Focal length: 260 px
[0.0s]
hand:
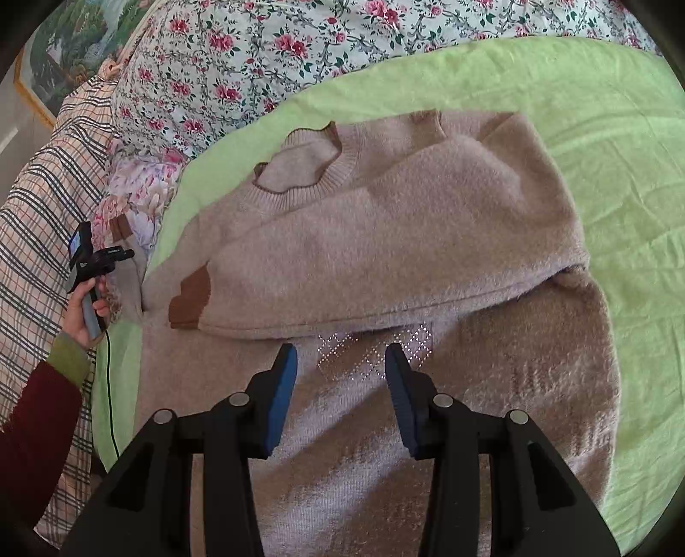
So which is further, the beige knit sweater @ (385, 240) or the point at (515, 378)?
the beige knit sweater @ (385, 240)
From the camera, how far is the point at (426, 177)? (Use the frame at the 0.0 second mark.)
0.199 m
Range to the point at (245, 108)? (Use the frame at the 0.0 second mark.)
0.387 m
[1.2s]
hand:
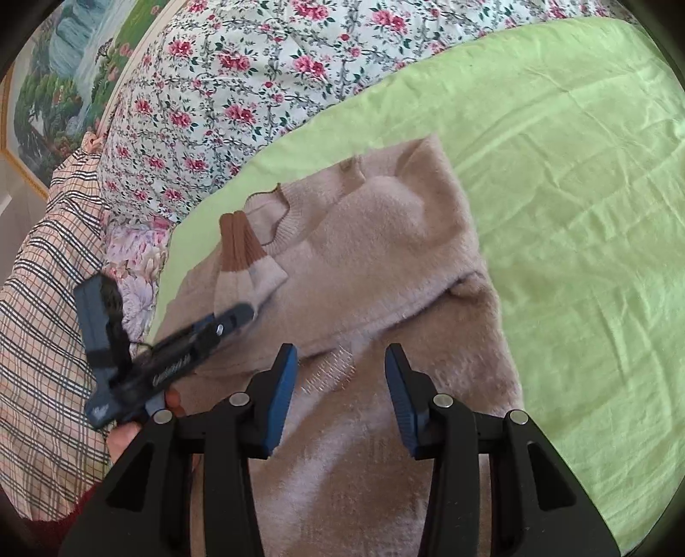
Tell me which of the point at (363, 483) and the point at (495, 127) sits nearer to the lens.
the point at (363, 483)
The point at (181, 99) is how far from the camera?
0.310 m
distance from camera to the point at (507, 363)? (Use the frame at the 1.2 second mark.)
0.106 m
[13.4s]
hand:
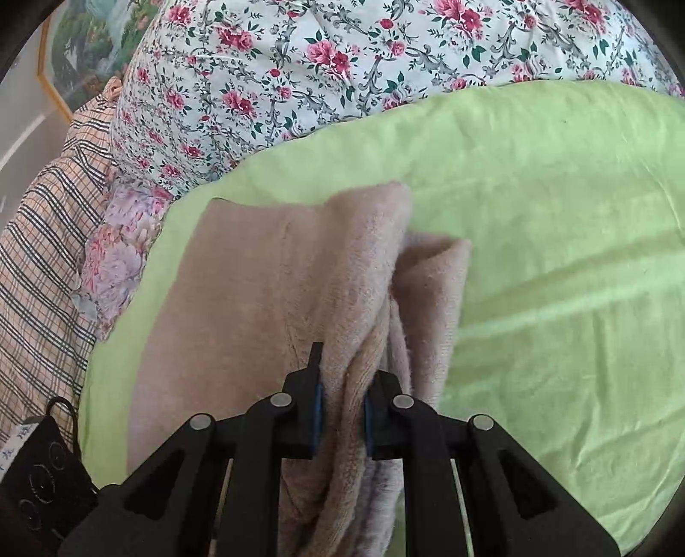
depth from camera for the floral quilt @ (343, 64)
0.209 m
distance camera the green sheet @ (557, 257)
0.108 m
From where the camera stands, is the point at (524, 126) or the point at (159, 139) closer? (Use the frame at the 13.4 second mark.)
the point at (524, 126)
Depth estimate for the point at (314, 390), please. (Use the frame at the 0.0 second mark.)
0.160 m
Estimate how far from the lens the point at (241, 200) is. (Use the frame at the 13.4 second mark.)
0.327 m
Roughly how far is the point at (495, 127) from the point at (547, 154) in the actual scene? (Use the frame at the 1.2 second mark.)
0.065 m
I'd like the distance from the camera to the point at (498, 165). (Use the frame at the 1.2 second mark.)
0.179 m
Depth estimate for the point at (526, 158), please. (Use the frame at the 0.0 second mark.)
0.150 m
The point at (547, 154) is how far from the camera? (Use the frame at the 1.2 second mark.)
0.147 m
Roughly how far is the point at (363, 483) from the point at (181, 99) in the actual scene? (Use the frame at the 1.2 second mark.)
0.557 m
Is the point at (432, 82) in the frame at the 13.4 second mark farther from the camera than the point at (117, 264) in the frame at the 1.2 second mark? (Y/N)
N
